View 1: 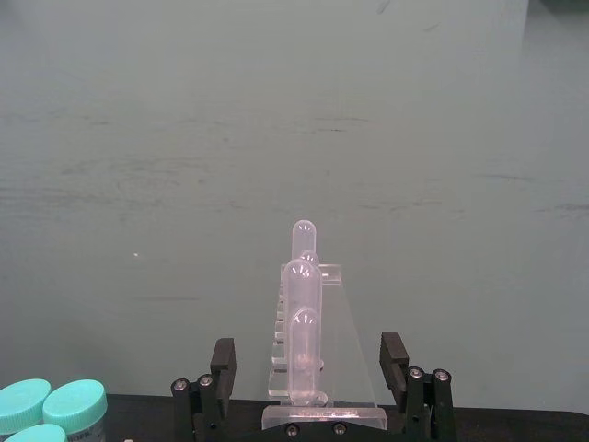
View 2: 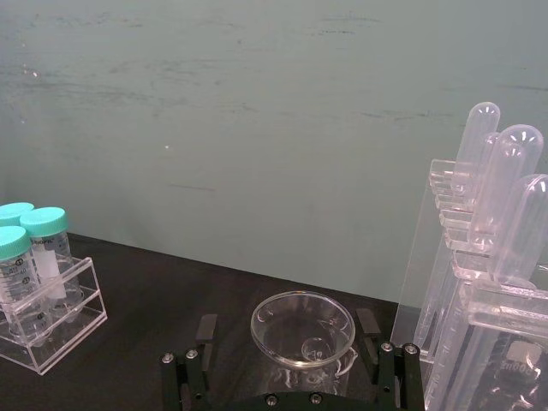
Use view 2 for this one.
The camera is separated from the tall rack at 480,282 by 12.1 centimetres.
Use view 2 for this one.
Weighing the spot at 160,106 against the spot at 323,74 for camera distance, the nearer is the spot at 323,74.
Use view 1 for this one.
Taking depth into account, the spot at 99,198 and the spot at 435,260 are 60.2 centimetres apart.
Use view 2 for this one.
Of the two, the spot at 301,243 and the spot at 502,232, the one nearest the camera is the spot at 502,232.
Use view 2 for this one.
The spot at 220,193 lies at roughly 74.2 centimetres from the camera.
